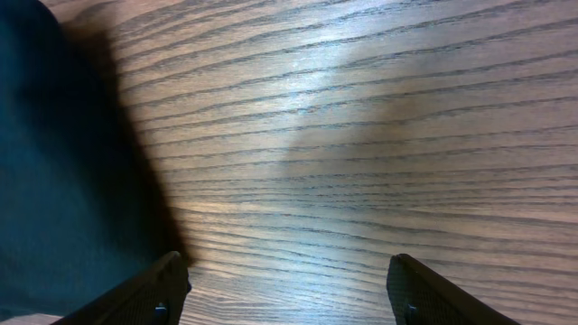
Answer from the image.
Q1. if the hand moves 1 in straight ahead, does it still fall short of the dark fabric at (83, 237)
Yes or no?
A1. yes

Q2. Verify: TCP axis passes within 2 in of the dark fabric. Yes or no?
A2. no

